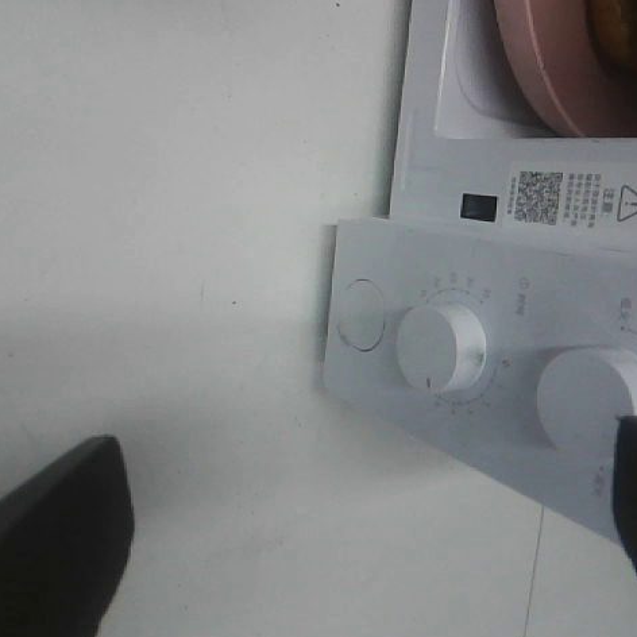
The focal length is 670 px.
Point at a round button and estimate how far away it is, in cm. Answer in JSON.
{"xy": [362, 313], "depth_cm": 31.8}
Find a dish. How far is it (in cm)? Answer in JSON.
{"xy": [544, 66], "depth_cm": 32.0}
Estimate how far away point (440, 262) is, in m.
0.28
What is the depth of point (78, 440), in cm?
10.4
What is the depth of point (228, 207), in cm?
32.2
